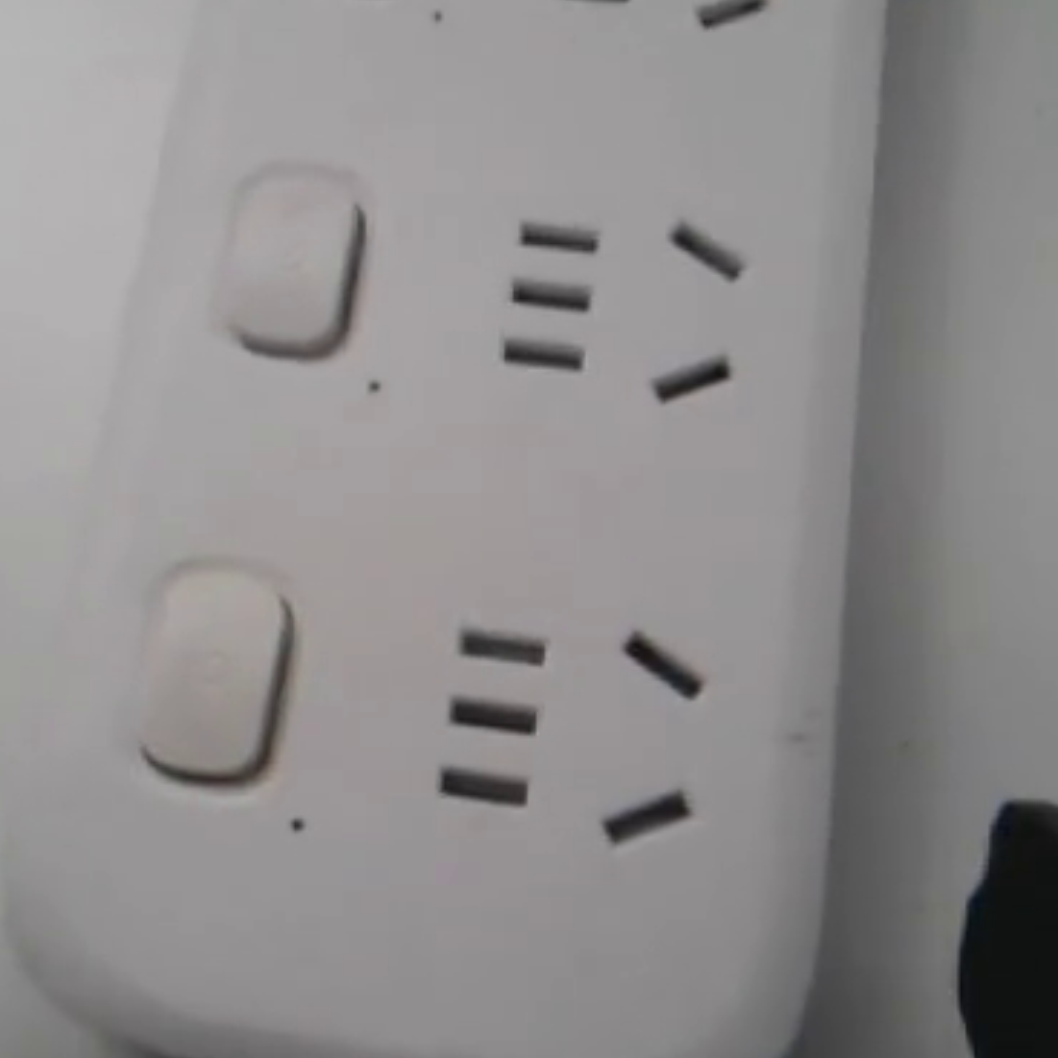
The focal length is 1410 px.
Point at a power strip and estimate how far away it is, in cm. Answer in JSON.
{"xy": [430, 785], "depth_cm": 12.0}
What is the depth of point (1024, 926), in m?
0.111
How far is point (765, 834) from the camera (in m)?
0.119
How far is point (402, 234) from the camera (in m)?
0.134
